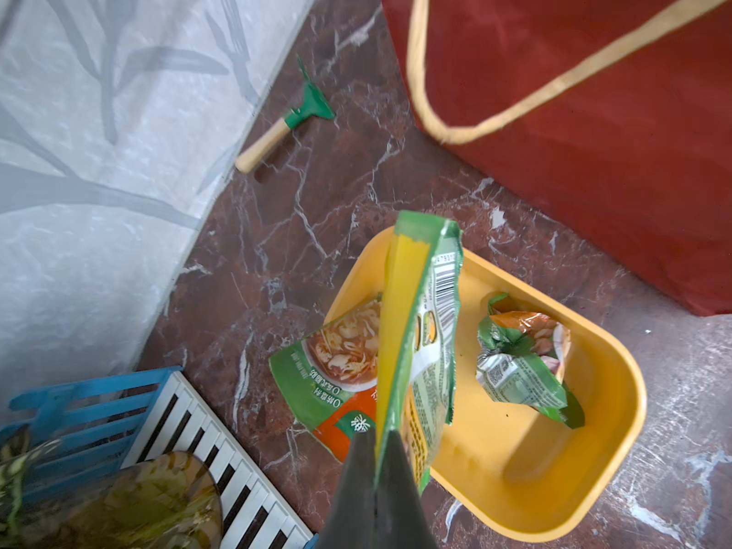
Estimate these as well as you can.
Question: For the surface at <53, 181> and the surface at <513, 302>, whose distance to the camera is larger?
Answer: The surface at <53, 181>

Question: For the surface at <183, 292> and the surface at <133, 77>, whose distance to the camera is larger?
Answer: The surface at <183, 292>

Question: For the surface at <159, 509> and the surface at <100, 338>, whose distance to the camera is larger?
Answer: The surface at <100, 338>

Question: Estimate the distance between the camera and the surface at <100, 96>. I need it in cm. Roughly is fine.
Answer: 35cm

Question: Taking depth into account, what's the distance between the surface at <133, 77> and the surface at <100, 96> (cm)? Roughly is fine.
Answer: 4cm

